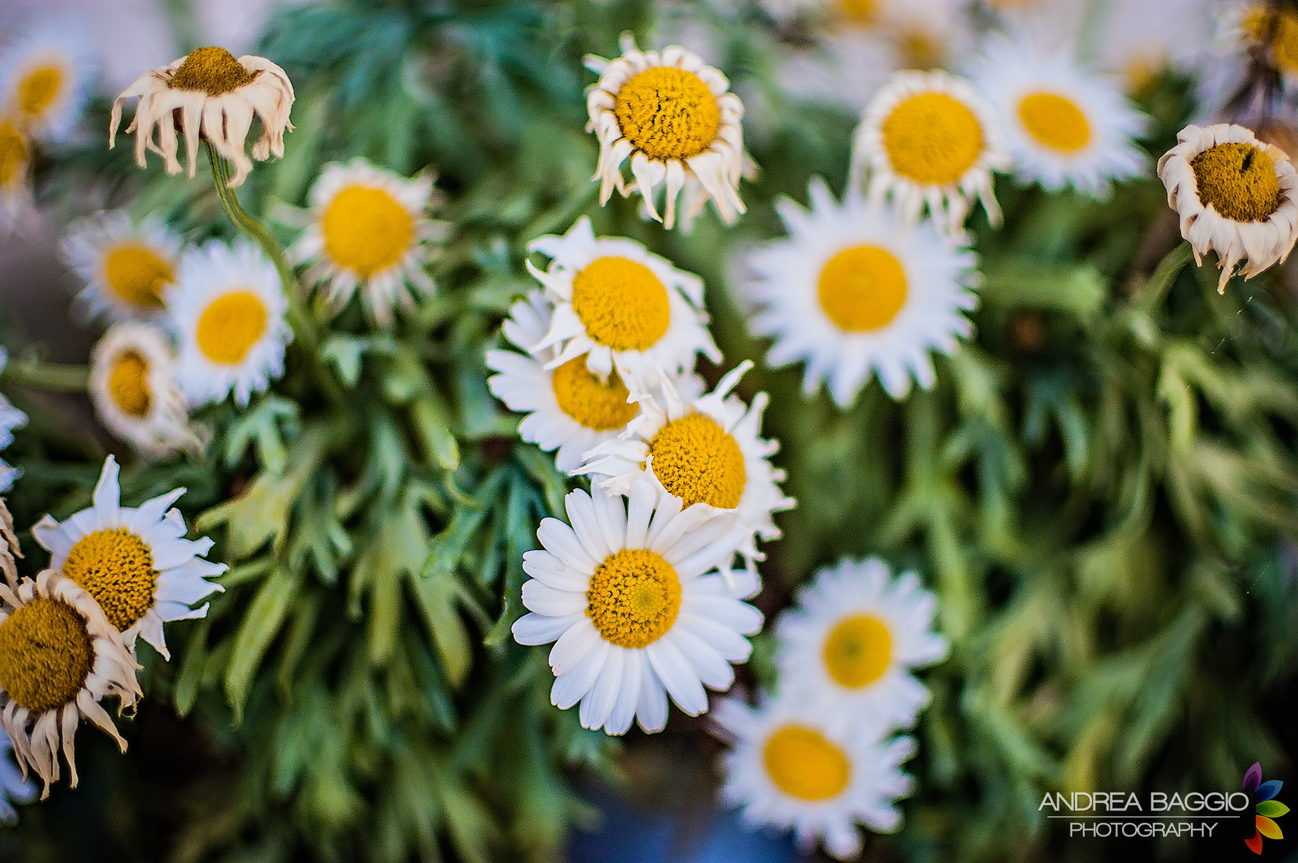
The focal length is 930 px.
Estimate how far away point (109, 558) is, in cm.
14.2
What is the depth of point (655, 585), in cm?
14.2
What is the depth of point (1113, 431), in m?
0.213
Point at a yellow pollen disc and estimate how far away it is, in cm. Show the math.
Position in the image: (667, 113)
Edge pixels: (616, 97), (719, 127)
Size in pixels = √((719 - 616)² + (127 - 97)²) = 107 px
Actual size ≈ 1.7 cm
Depth = focal length × actual size / size in pixels = 930 × 1.7 / 107 = 14.8 cm
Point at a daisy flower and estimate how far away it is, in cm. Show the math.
Position in the image: (635, 607)
Edge pixels: (604, 491), (661, 730)
Size in pixels = √((661 - 604)² + (730 - 491)²) = 246 px
Actual size ≈ 3.7 cm
Depth = focal length × actual size / size in pixels = 930 × 3.7 / 246 = 14.0 cm
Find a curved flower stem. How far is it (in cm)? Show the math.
Position in the image: (284, 274)
Edge pixels: (204, 142), (344, 401)
Size in pixels = √((344 - 204)² + (401 - 142)²) = 294 px
Actual size ≈ 5.1 cm
Depth = focal length × actual size / size in pixels = 930 × 5.1 / 294 = 16.1 cm
